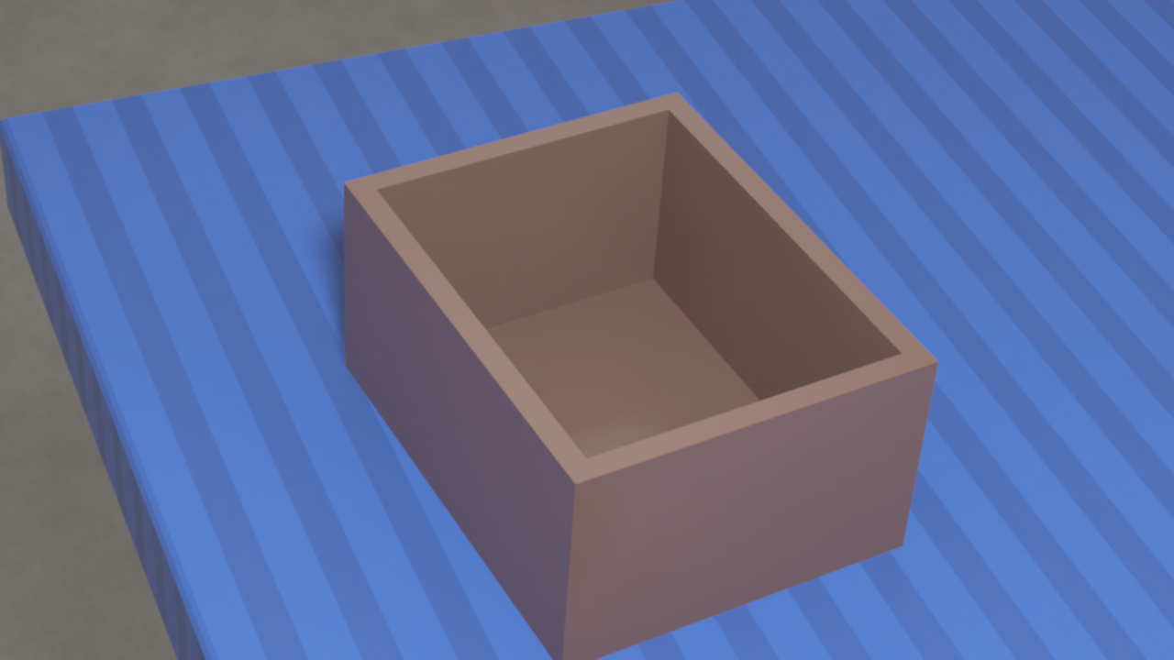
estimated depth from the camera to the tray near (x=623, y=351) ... 549 millimetres
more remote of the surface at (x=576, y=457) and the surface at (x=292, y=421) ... The surface at (x=292, y=421)
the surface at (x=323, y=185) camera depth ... 594 millimetres
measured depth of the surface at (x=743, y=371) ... 542 millimetres
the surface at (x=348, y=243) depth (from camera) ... 520 millimetres
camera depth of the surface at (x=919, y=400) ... 484 millimetres
